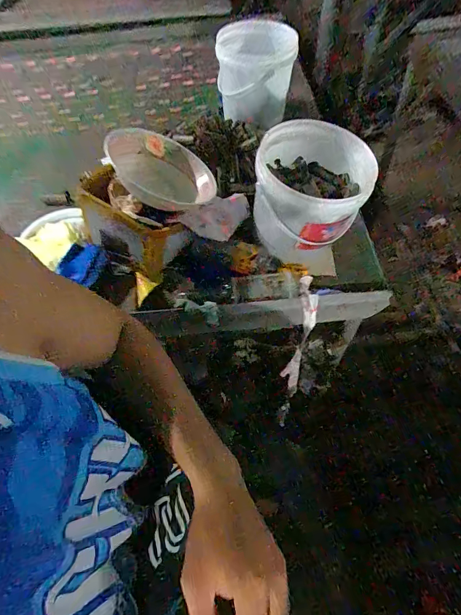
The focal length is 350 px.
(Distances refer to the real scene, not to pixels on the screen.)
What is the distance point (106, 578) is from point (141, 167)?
65.6cm

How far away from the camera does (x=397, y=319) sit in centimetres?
66.4

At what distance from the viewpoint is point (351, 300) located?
0.662 m

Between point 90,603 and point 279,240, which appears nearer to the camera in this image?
point 90,603

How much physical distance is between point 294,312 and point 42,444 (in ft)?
1.642

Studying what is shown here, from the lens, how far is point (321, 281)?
2.270 ft

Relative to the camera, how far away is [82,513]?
0.871 ft

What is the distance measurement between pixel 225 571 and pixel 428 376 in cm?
52.5

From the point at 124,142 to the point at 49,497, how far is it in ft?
2.058

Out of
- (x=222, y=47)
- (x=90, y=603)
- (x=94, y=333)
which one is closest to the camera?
(x=90, y=603)

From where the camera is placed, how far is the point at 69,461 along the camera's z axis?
0.243m

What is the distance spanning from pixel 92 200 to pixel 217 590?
1.949 feet

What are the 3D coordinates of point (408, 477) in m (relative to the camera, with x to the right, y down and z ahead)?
(0.315, 0.299, 0.612)

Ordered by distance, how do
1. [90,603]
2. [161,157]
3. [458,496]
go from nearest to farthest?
[90,603] → [458,496] → [161,157]

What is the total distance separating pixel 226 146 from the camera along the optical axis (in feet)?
2.434

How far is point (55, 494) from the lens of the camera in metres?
0.231

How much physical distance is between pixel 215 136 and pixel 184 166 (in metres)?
0.098

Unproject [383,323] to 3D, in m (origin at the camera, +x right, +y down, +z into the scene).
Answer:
(0.299, 0.029, 0.672)

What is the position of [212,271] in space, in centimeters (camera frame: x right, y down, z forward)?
(-3.5, -7.1, 66.8)

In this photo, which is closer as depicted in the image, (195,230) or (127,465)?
(127,465)

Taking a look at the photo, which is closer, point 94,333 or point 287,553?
point 94,333

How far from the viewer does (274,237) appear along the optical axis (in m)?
0.637

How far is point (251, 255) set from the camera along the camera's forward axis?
66.8 centimetres
